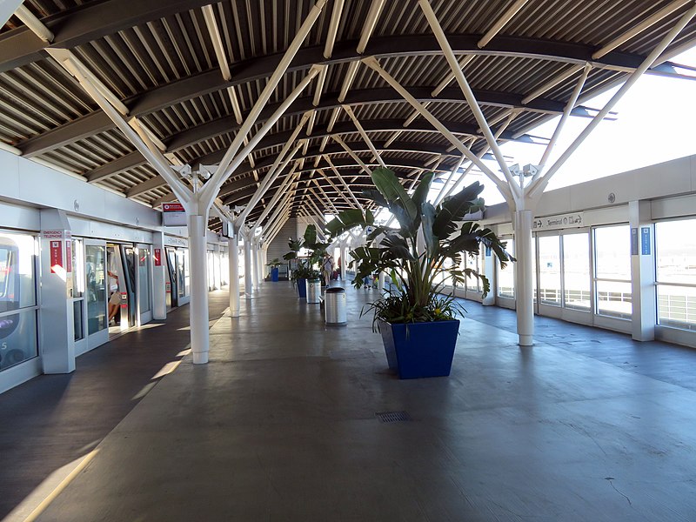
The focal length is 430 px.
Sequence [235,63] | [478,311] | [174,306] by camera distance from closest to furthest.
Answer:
1. [235,63]
2. [478,311]
3. [174,306]

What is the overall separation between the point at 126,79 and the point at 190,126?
130 inches

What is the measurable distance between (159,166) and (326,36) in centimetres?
443

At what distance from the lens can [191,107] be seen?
32.9 ft

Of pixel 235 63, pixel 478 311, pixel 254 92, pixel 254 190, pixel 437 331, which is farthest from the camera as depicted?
pixel 254 190

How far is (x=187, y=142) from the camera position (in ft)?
35.2

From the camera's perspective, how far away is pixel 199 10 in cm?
689

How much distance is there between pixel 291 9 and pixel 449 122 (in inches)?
353

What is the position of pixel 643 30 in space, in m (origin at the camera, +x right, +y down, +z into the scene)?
(5.99, -4.67, 8.81)

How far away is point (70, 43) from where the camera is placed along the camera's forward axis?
5.48 meters

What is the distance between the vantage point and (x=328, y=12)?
8.48 meters

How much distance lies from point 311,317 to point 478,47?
9.72 meters

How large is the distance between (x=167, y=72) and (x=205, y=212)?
269 centimetres

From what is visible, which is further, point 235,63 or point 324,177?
point 324,177

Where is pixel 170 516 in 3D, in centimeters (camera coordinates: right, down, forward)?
(-138, 197, 336)

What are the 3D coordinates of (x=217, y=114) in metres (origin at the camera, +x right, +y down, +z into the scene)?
(-3.30, -3.72, 11.02)

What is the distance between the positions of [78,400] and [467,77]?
11451mm

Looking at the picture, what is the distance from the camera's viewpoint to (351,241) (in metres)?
44.3

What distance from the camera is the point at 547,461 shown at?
4.10 metres

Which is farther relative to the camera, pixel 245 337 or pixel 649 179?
pixel 245 337

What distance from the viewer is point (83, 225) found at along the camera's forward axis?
10.1 metres

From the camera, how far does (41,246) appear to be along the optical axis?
801 centimetres

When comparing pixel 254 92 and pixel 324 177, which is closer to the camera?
pixel 254 92
